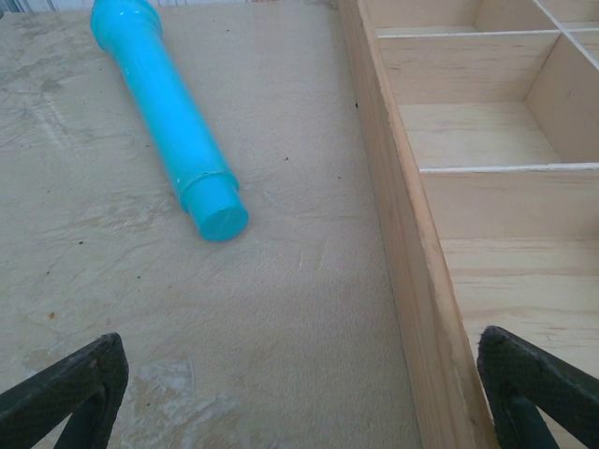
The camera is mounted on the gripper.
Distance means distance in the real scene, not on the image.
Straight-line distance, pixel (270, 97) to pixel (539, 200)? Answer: approximately 0.176 meters
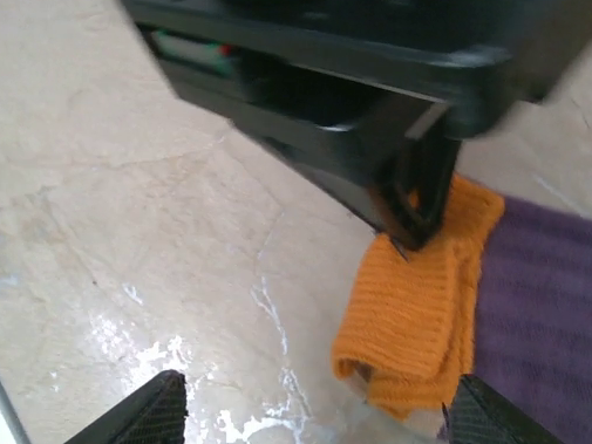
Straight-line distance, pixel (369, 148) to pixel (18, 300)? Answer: approximately 0.169 meters
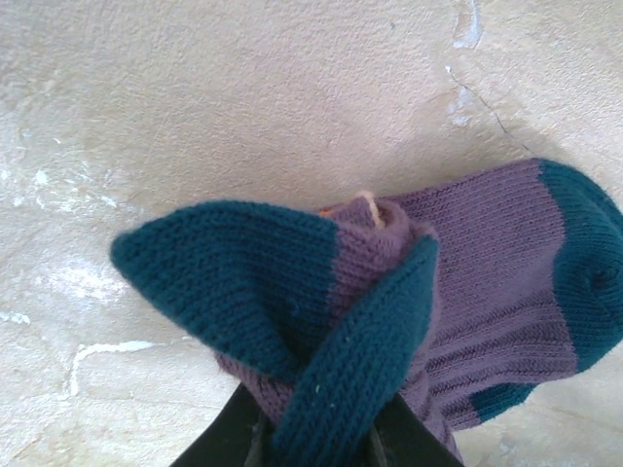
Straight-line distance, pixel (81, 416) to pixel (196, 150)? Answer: approximately 0.085 meters
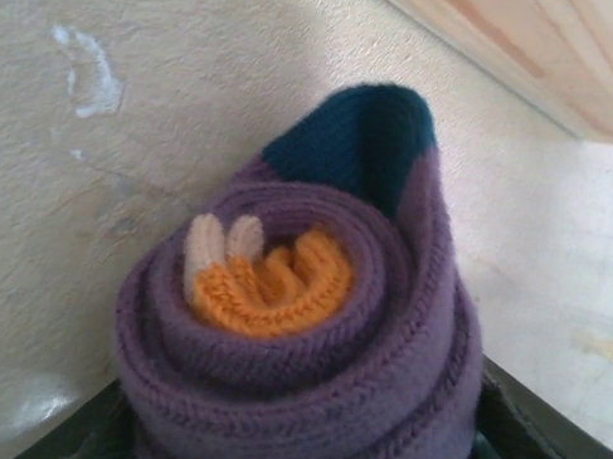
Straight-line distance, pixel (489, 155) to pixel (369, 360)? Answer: approximately 0.131 meters
